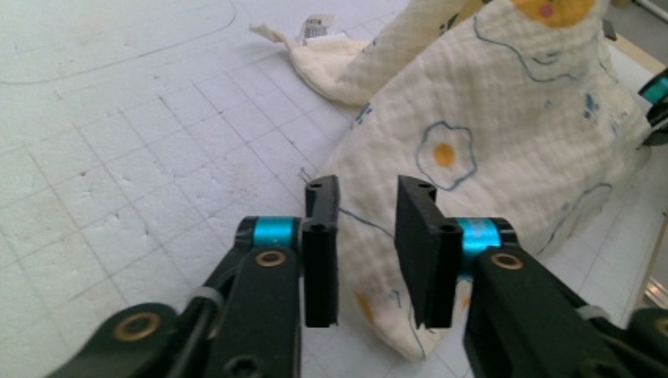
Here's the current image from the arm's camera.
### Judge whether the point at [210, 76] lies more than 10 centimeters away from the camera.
yep

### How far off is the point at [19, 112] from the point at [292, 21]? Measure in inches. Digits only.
6.4

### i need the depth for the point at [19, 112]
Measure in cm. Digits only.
15.1

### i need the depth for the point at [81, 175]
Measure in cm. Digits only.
14.3

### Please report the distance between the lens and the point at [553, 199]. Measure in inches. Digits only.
6.2

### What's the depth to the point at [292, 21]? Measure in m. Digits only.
0.237

